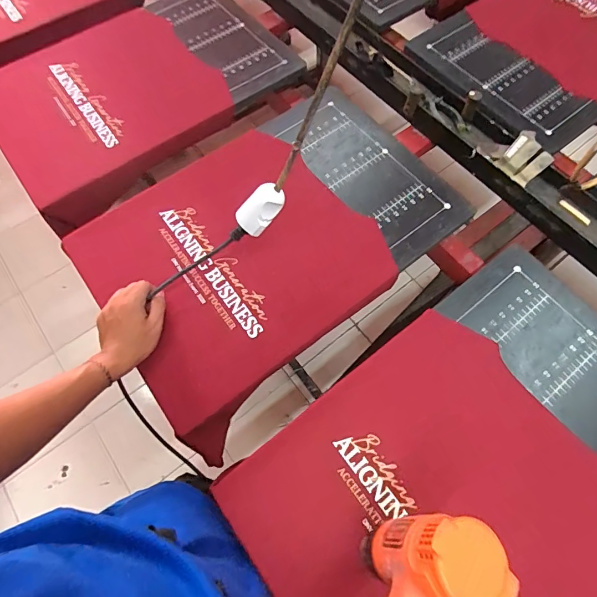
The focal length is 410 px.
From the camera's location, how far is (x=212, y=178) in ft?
2.539

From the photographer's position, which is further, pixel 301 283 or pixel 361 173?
pixel 361 173

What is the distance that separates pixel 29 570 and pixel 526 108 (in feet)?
3.225

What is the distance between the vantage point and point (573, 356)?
58.9 cm

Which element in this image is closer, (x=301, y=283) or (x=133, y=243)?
(x=301, y=283)

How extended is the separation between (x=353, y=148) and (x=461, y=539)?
2.133ft

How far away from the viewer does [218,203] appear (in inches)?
31.64

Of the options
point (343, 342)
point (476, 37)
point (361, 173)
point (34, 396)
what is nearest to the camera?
point (34, 396)

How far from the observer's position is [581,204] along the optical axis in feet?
2.264

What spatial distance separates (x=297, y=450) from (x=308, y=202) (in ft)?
1.328

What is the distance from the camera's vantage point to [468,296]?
630mm

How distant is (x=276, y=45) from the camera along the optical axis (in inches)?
38.58

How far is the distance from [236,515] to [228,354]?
0.705 feet

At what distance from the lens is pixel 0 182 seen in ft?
6.695

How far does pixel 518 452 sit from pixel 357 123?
63.7 cm

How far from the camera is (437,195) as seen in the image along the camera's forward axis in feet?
2.326

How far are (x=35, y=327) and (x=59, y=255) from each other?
321 mm

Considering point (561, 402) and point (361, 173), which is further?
point (361, 173)

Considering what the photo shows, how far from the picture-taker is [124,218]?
74.7 cm

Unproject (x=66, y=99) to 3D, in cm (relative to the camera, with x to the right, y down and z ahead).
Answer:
(-48.3, -41.6, 85.0)

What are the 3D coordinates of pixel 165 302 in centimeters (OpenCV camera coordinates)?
(-20.8, 0.5, 64.6)

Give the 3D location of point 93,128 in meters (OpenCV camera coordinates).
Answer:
(-0.413, -0.343, 0.821)

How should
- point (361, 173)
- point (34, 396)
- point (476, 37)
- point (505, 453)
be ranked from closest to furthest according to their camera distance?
point (34, 396)
point (505, 453)
point (361, 173)
point (476, 37)
